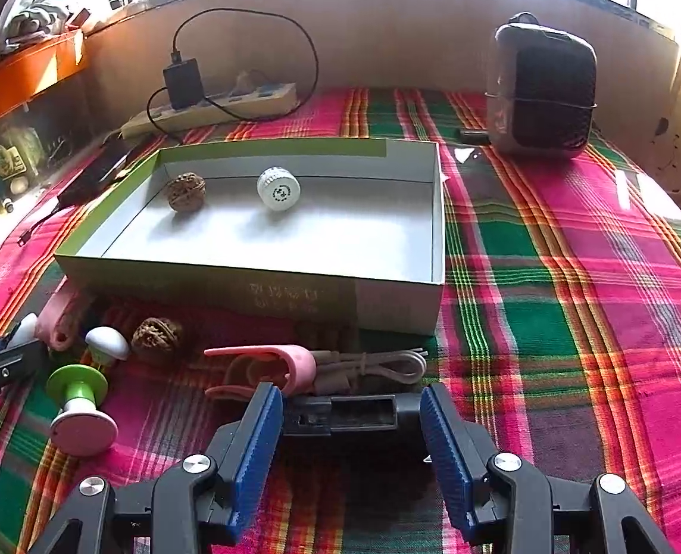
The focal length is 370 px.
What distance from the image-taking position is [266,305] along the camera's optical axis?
0.18 m

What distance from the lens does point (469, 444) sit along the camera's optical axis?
80mm

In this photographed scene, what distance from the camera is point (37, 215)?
32.0 cm

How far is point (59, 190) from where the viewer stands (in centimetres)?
36.3

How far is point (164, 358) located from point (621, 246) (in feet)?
0.99

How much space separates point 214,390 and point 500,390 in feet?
0.41

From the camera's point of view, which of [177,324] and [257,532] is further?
[177,324]

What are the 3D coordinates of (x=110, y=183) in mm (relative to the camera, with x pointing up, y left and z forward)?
(107, 252, 337)

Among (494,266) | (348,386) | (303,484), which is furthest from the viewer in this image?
(494,266)

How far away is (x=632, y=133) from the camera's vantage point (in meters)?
0.48

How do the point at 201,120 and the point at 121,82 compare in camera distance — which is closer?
the point at 201,120

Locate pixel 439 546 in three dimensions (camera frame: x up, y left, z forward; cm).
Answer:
(-9.6, -3.5, 10.2)

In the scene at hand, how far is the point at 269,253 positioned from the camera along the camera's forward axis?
0.22 metres

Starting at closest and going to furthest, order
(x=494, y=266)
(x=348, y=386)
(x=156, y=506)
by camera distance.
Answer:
(x=156, y=506)
(x=348, y=386)
(x=494, y=266)

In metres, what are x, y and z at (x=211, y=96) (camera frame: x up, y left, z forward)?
(0.264, 0.187, 0.465)

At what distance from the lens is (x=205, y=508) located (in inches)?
2.49

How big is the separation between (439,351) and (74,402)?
170 mm

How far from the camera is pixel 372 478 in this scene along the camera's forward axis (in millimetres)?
125

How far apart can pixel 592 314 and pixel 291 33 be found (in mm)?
525

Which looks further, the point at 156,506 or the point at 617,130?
the point at 617,130

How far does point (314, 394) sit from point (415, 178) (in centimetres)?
18.6

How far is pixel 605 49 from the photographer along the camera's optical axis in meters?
0.39

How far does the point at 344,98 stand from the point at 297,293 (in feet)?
1.30
